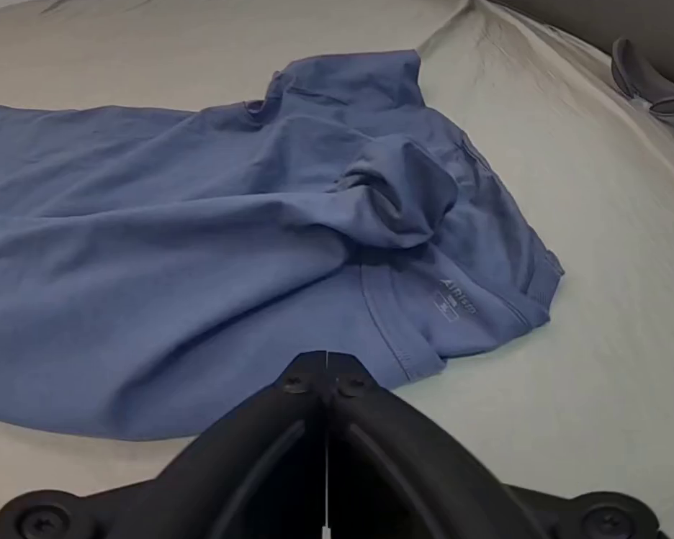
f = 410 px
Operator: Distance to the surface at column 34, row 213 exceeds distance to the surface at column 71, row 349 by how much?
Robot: 2.9 inches
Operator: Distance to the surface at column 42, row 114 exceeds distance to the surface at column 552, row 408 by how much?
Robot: 7.4 inches
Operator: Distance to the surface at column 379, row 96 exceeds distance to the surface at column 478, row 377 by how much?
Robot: 7.1 inches
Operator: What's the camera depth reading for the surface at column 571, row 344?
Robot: 8.7 inches
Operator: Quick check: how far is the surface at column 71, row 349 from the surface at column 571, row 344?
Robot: 11.1 inches
